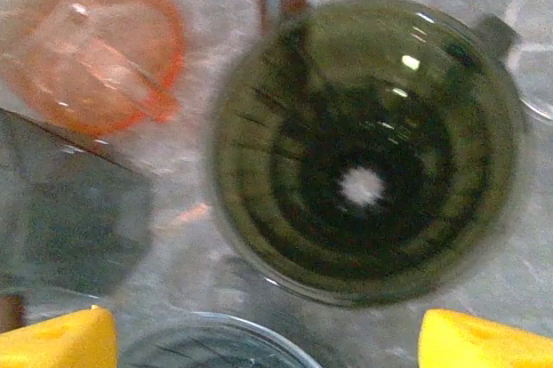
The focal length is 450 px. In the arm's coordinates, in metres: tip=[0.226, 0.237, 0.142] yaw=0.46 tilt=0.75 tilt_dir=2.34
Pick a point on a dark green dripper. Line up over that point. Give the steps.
Dark green dripper: pixel (365, 150)
Going straight down, the gripper lands at: (340, 301)
Error right in the picture ~ 0.016 m
Error up in the picture ~ 0.073 m
Picture right, in the arm's axes = (cos(yaw), sin(yaw)) = (cos(0.46), sin(0.46)) = (0.896, 0.444)
Picture up, in the arm's axes = (-sin(yaw), cos(yaw)) = (-0.444, 0.896)
Move = error right * picture right + error up * picture up = 0.016 * (0.896, 0.444) + 0.073 * (-0.444, 0.896) = (-0.018, 0.073) m
New position = tip + move = (0.226, 0.237) + (-0.018, 0.073) = (0.208, 0.310) m
Length of the move = sqrt((-0.018)**2 + 0.073**2) = 0.075 m
Lined up before moving (within 0.02 m)? 0.075 >= 0.02, so no
